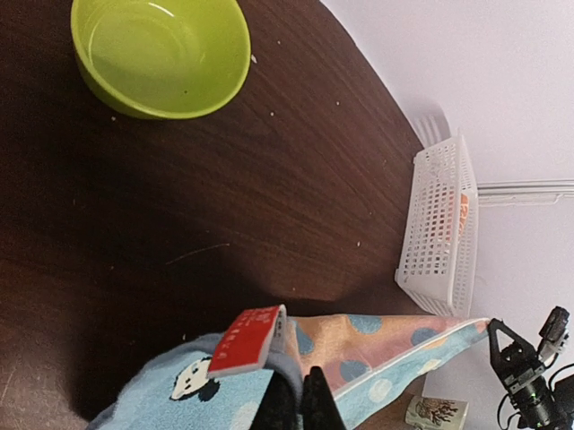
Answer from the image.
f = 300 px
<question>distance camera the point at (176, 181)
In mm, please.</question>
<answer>Roughly 192 mm</answer>
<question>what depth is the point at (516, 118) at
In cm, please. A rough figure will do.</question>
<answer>Roughly 48 cm</answer>
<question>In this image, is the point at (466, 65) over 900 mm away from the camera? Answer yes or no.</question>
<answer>No</answer>
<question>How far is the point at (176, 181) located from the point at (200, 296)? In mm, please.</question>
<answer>Roughly 82 mm</answer>
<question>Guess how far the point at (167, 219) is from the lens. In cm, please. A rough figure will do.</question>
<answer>Roughly 19 cm</answer>
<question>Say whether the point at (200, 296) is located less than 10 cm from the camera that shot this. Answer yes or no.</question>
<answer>No</answer>
